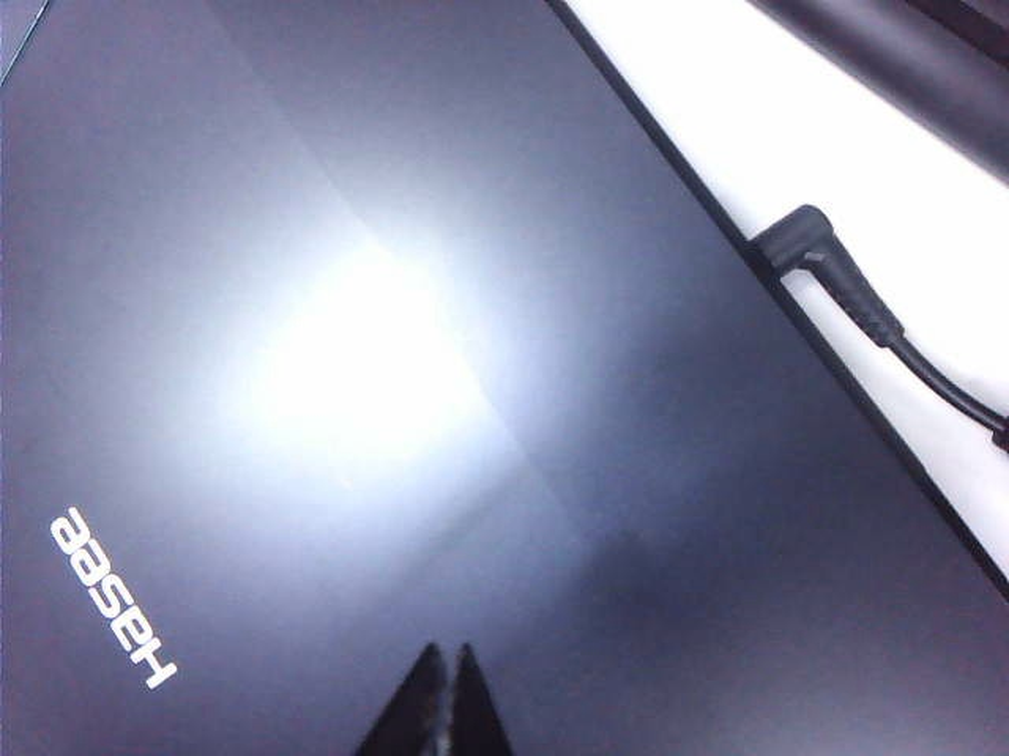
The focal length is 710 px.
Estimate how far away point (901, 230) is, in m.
0.17
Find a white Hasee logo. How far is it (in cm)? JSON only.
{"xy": [111, 594], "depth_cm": 17.8}
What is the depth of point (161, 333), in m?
0.17
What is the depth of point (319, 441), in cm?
16.7
